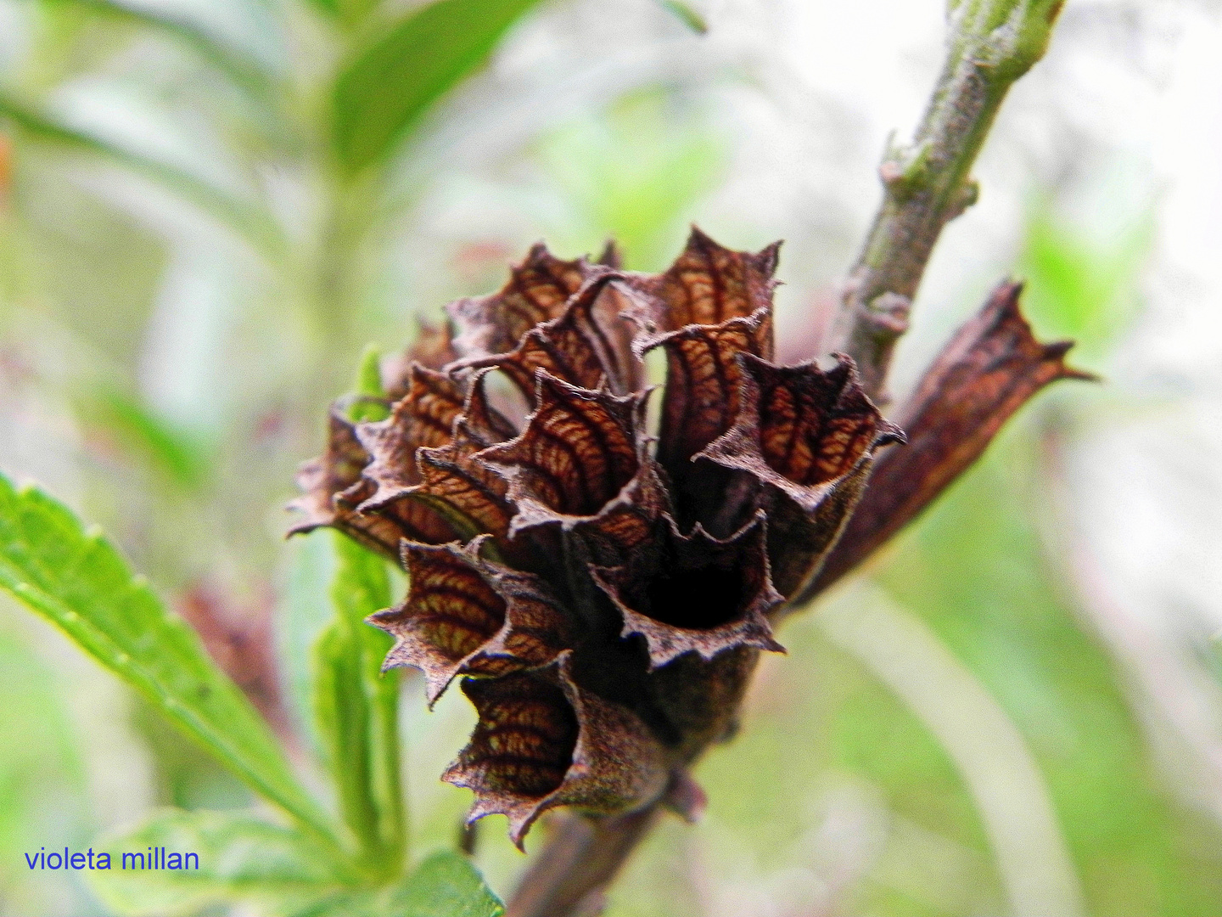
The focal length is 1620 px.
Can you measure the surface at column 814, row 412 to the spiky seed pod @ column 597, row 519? 0.9 centimeters
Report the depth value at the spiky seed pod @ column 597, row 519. 6.0 centimeters
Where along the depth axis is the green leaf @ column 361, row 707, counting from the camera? 7.7 centimeters
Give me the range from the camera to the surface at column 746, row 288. 6.7 centimeters
